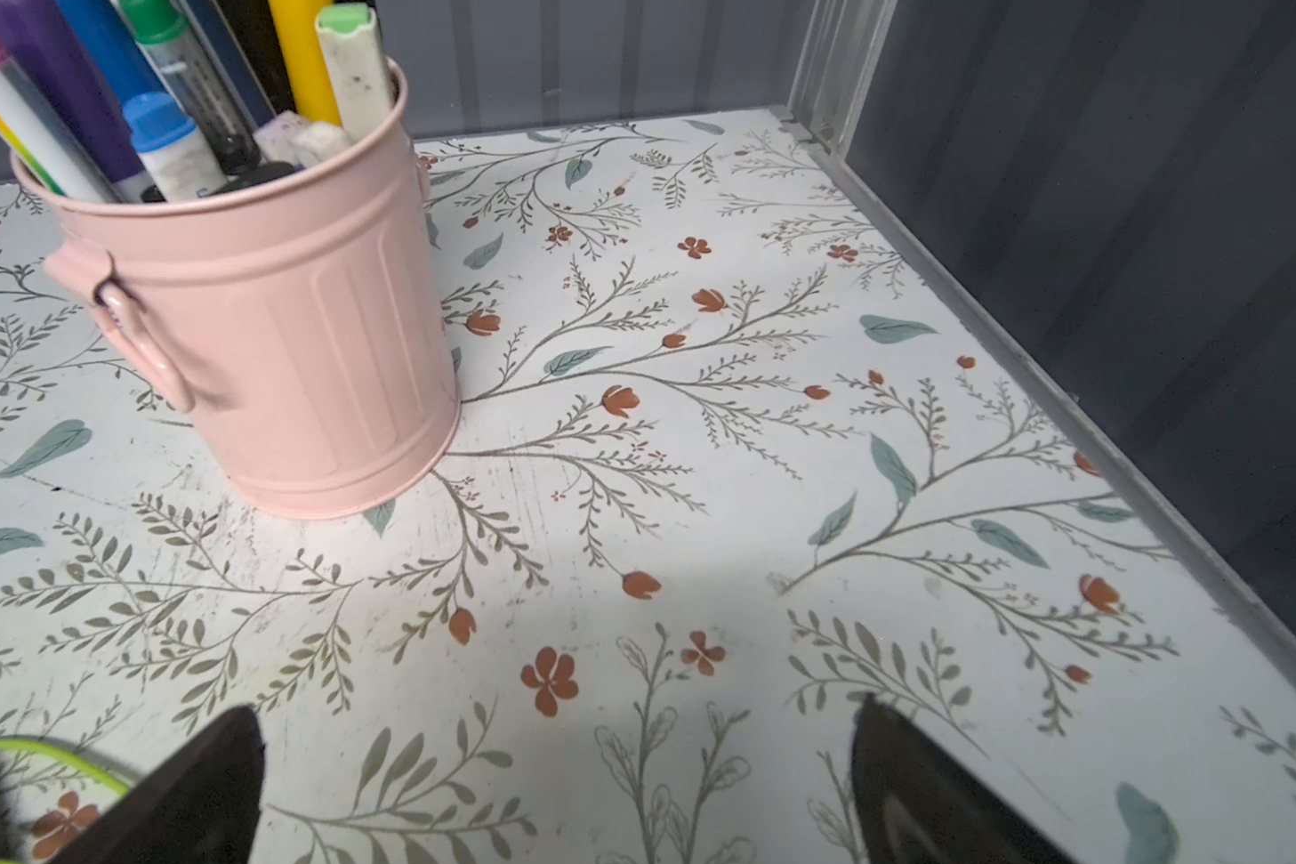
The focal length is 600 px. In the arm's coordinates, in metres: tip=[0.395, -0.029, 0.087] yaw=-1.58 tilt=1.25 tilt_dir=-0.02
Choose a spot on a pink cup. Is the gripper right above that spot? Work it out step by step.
Pink cup: pixel (264, 295)
Going straight down, the gripper lands at: (567, 853)
Offset right in the picture ≈ -0.070 m
Offset up in the picture ≈ 0.080 m
Picture right, in the arm's axes = (cos(yaw), sin(yaw)) = (cos(-1.58), sin(-1.58)) = (-0.009, -1.000)
Picture up, in the arm's axes = (-sin(yaw), cos(yaw)) = (1.000, -0.009)
Move = offset right × picture right + offset up × picture up = -0.070 × (-0.009, -1.000) + 0.080 × (1.000, -0.009) = (0.081, 0.069) m
Target = tip + move = (0.395, -0.029) + (0.081, 0.069) = (0.476, 0.040) m
Length of the move = √(0.081² + 0.069²) = 0.106 m
Lined up (within 0.02 m)? 0.106 ≥ 0.02, so no
